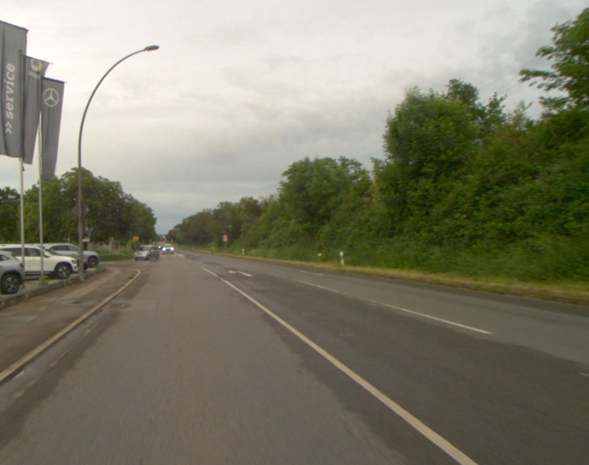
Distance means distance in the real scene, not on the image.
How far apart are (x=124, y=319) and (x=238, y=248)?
184 ft

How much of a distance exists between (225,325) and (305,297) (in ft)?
13.8

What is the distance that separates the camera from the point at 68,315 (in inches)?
377

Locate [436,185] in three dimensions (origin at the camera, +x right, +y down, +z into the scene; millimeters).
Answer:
(6419, -2251, 24238)

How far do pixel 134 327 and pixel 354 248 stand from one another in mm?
23292

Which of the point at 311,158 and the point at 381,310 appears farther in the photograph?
the point at 311,158

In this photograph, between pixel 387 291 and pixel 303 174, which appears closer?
pixel 387 291

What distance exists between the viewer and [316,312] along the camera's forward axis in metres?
10.2

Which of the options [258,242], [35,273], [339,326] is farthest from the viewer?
[258,242]

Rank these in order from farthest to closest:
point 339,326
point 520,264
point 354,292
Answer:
point 520,264, point 354,292, point 339,326

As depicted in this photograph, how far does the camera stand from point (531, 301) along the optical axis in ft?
40.9

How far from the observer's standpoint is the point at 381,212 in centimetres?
2814

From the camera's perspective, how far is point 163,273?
24504 mm

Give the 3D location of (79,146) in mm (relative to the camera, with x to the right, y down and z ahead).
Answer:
(-9051, -3651, 17530)

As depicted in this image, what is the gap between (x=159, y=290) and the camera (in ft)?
52.0

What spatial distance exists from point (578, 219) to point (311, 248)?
2320 cm

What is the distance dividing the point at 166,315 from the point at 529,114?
19.6 metres

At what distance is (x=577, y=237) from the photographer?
1565 cm

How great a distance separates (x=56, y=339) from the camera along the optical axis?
7.21 meters

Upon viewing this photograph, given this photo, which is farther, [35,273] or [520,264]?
[35,273]

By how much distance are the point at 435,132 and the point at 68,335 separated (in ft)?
70.3

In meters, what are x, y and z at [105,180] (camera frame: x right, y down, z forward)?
(-20.25, -5.65, 44.88)

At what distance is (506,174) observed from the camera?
19.7 metres
